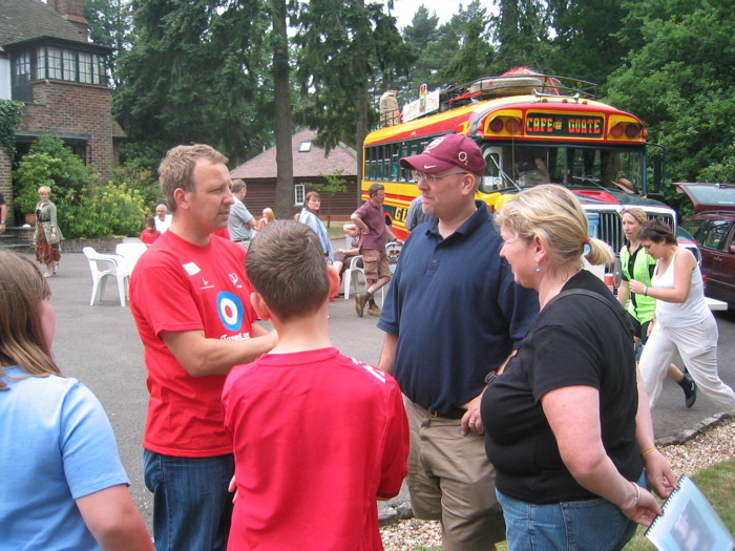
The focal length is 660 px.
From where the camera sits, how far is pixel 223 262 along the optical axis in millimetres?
2672

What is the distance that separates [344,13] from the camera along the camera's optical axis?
25.0 metres

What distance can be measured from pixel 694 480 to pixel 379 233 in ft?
21.2

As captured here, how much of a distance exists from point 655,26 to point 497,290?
781 inches

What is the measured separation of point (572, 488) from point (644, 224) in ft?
14.4

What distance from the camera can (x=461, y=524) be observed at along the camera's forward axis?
2629 mm

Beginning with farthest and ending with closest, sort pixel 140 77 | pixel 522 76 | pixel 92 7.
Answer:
pixel 92 7 > pixel 140 77 > pixel 522 76

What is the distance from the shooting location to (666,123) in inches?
730

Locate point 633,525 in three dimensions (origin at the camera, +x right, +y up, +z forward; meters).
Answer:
(0.87, -0.81, 2.14)

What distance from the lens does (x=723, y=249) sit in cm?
1061

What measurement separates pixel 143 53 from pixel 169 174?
3397 cm

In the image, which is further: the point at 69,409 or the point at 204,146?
the point at 204,146

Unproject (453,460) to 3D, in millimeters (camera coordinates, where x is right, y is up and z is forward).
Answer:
(346, -748, 2658)

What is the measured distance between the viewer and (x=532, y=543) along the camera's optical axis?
2.08 metres

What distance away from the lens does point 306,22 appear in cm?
2589

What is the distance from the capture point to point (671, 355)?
5512 millimetres

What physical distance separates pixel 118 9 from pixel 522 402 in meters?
64.0

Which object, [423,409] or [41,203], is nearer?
[423,409]

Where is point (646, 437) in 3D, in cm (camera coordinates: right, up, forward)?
(97, -56, 229)

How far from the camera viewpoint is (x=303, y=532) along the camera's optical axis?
1.75 metres

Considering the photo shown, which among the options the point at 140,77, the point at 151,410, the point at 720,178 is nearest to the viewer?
the point at 151,410

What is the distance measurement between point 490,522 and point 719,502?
2.23 m

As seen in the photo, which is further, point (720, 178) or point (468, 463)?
point (720, 178)
